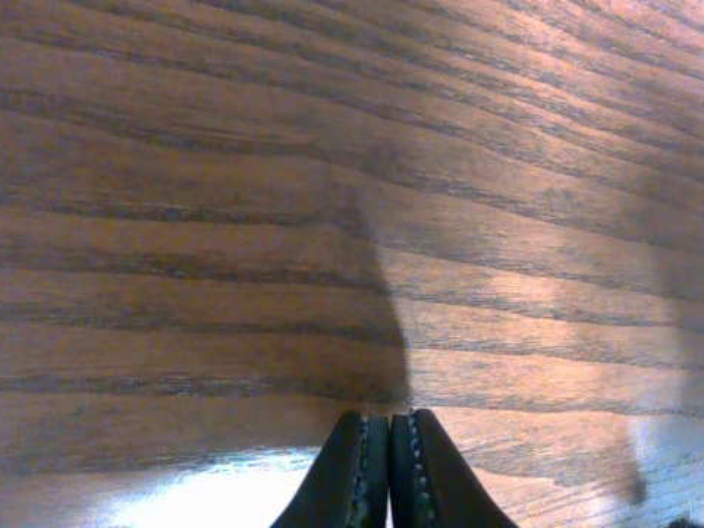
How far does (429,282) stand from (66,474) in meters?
0.073

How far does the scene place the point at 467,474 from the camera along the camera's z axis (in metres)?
0.063

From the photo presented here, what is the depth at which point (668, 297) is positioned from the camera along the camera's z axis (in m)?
0.126

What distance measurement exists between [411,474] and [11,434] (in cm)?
6.3

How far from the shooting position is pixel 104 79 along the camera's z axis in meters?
0.072

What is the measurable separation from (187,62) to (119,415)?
59mm

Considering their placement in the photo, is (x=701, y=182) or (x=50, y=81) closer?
(x=50, y=81)

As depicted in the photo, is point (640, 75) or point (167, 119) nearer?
point (167, 119)

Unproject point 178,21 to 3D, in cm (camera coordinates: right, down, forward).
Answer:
(-2.6, -3.7, 7.3)

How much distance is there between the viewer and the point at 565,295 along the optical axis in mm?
112

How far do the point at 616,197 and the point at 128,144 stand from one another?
0.105 metres

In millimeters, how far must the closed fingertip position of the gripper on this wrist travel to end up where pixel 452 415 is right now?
22

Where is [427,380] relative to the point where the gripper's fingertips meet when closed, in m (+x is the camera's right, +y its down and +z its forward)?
(0.011, -0.008, 0.008)

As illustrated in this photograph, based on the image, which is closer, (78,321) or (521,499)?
(78,321)

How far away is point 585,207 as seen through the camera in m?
0.109

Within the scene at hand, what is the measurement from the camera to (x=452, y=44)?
0.291ft

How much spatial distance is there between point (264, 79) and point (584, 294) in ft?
0.291

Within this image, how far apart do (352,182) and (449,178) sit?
21 millimetres

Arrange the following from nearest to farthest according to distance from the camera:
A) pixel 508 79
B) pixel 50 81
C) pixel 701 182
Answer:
pixel 50 81, pixel 508 79, pixel 701 182

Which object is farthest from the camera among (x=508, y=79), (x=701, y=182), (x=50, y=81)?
(x=701, y=182)

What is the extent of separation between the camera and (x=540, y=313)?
11.1 cm

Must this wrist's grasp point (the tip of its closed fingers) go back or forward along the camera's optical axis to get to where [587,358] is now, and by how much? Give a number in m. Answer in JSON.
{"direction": "forward", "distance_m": 0.025}

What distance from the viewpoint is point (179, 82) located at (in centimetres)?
7.5

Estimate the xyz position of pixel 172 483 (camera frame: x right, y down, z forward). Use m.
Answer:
(-0.033, 0.040, 0.088)

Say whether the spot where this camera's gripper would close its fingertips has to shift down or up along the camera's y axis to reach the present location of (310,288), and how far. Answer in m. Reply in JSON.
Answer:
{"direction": "up", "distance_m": 0.029}

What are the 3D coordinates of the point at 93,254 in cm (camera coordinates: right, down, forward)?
(-4.0, -0.1, 7.6)

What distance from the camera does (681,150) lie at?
0.380 ft
